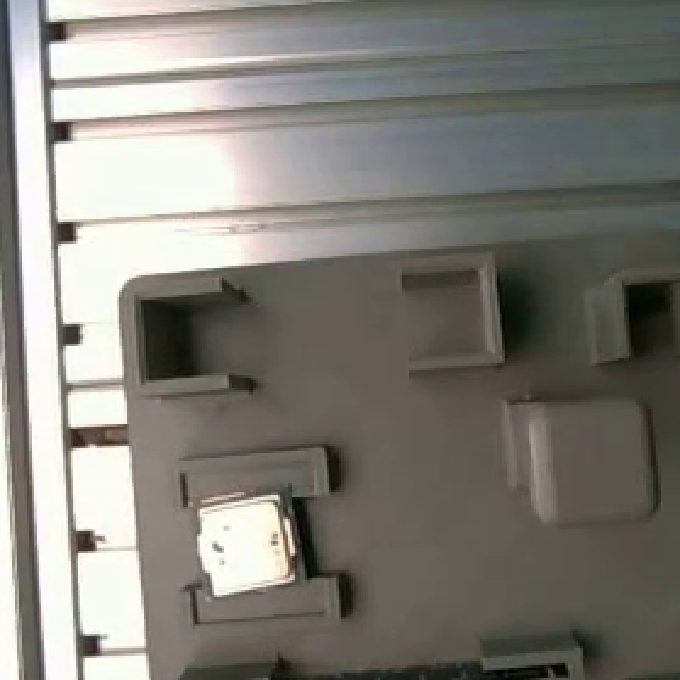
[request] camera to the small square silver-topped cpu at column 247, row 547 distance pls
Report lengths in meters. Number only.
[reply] 0.35
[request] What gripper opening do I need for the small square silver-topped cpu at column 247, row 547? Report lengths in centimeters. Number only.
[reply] 4
